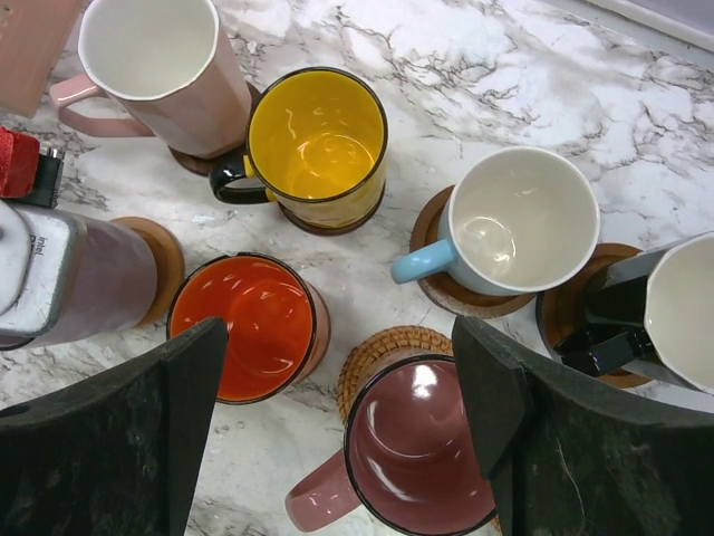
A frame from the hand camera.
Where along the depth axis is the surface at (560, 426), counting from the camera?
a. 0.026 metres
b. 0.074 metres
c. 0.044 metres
b
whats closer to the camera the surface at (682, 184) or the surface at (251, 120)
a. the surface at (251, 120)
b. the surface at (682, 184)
a
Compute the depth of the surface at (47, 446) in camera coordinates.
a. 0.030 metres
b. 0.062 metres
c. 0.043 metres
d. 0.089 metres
b
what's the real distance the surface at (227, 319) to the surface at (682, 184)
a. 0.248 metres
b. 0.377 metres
b
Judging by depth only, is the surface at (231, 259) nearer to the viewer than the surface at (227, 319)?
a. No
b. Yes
b
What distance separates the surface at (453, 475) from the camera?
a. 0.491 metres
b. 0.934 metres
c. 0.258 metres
c
